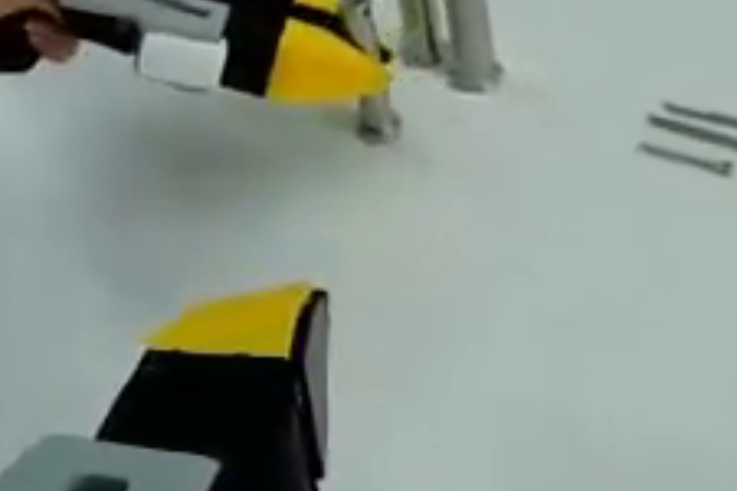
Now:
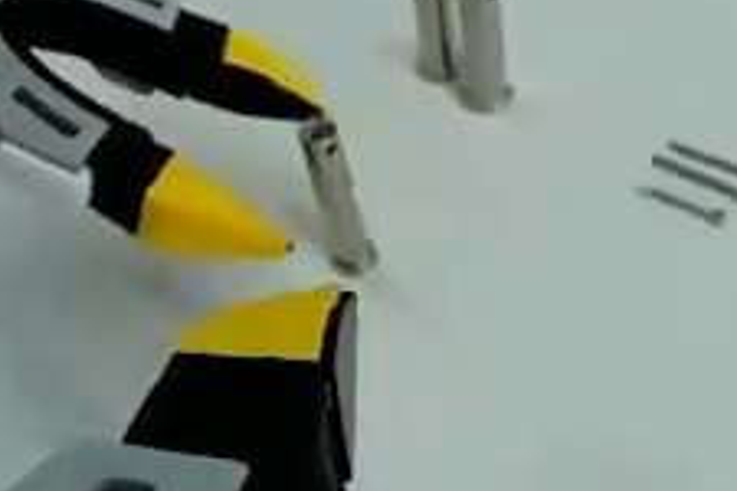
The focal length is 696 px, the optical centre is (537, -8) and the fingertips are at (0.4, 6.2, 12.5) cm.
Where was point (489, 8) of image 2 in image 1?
out of view
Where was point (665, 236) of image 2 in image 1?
[666, 192]
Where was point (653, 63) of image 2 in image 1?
[637, 32]
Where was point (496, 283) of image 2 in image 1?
[501, 252]
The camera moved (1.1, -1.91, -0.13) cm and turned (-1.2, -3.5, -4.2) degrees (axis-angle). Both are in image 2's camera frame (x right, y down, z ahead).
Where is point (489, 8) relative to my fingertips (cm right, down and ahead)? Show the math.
In image 1: out of view, so can't triangulate
Depth by eye ~ 30.1 cm
Right of the camera = (x - centre x) * depth / focal length = (489 - 537) * 30.1 / 696 = -2.1 cm
Down from the camera = (y - centre y) * depth / focal length = (8 - (-8)) * 30.1 / 696 = 0.7 cm
Offset = (right, down, depth) - fingertips = (-2.1, 0.7, 30.1) - (0.4, 6.2, 12.5) = (-2.5, -5.5, 17.6) cm
Is that point where the fingertips would close? no
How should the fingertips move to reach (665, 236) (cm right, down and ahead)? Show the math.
In image 1: (666, 192)
Lens distortion: too large to triangulate
Depth by eye ~ 24.8 cm
Right of the camera ~ 4.8 cm
Down from the camera ~ 9.2 cm
Offset = (right, down, depth) - fingertips = (4.8, 9.2, 24.8) - (0.4, 6.2, 12.5) = (4.4, 3.0, 12.3) cm
Is that point where the fingertips would close? no
